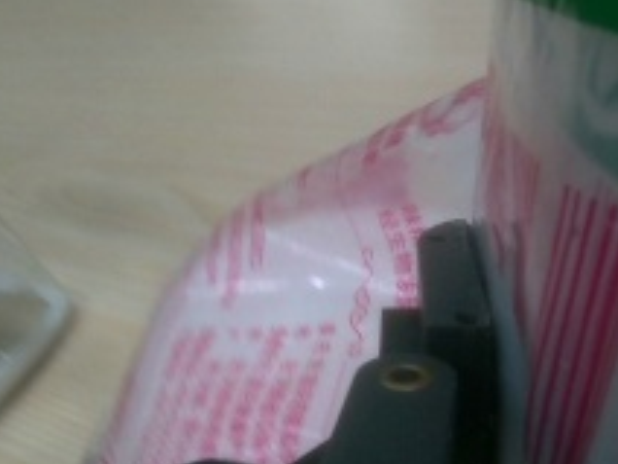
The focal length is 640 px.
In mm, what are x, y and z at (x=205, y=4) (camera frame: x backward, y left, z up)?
(-483, 74, 168)

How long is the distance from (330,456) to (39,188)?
0.323m

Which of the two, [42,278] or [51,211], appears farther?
[51,211]

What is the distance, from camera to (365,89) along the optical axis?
328 millimetres

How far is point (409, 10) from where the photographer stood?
0.383 m

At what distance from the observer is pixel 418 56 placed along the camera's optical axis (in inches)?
13.28

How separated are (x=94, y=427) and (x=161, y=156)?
15.6 centimetres

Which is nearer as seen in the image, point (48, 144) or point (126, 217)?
point (126, 217)

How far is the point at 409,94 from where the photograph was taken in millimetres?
312

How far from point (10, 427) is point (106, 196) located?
123mm

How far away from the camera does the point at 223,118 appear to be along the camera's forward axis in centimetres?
34.9

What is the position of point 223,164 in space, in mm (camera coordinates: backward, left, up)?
(-315, 40, 32)

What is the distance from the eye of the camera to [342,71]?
1.148ft

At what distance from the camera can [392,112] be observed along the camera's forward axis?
30.4 cm

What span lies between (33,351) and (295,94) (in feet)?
0.586

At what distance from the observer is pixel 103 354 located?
24.4cm

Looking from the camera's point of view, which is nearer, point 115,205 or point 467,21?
point 115,205

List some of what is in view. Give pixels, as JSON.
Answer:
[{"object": "bag", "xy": [581, 170]}]
